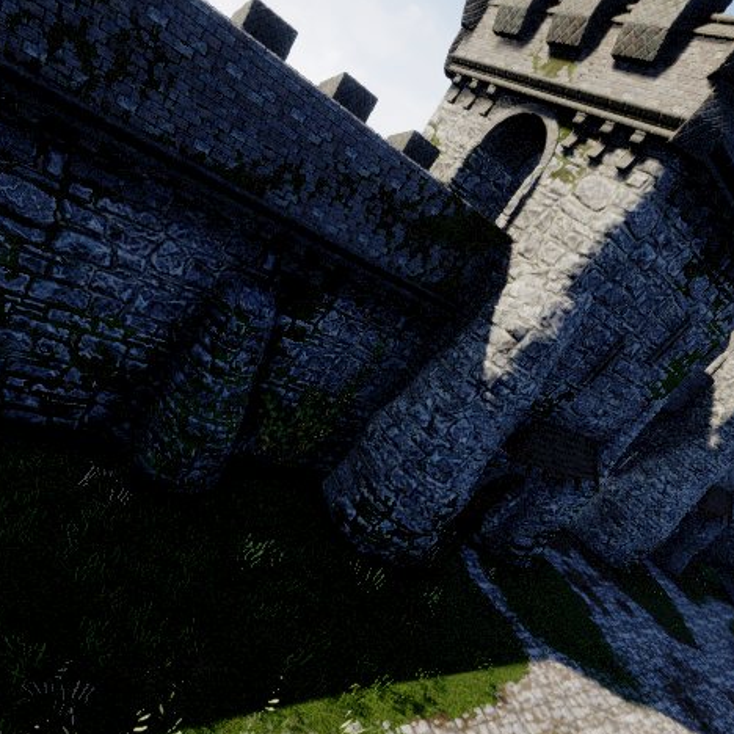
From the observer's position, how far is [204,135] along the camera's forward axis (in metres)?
10.4

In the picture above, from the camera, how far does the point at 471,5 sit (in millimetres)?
18820

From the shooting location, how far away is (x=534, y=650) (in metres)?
17.0

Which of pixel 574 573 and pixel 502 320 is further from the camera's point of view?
pixel 574 573

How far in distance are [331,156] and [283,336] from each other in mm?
5015

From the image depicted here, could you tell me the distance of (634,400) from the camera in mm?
19663

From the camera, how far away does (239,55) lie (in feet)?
32.6

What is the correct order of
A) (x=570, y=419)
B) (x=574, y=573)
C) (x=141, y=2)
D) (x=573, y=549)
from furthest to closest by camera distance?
(x=573, y=549) > (x=574, y=573) > (x=570, y=419) > (x=141, y=2)

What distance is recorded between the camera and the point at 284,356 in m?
15.0

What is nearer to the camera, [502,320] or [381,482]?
[502,320]

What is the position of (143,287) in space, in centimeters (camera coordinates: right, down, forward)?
(-542, -186, 1195)

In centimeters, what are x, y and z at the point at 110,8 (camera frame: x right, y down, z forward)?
(-431, -590, 870)

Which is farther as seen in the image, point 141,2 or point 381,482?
point 381,482

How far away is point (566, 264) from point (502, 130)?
242 inches

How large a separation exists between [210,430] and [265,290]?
13.1 ft

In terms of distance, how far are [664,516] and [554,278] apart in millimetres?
20687

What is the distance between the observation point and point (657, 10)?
13.4 meters

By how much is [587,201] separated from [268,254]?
8.61 metres

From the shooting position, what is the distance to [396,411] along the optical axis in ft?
53.4

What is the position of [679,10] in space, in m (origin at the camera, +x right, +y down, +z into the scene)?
(7.08, -8.07, 13.00)

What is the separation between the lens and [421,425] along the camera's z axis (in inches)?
606

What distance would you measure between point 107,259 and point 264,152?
423 cm

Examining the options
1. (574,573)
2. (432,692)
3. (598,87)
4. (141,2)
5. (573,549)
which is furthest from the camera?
(573,549)
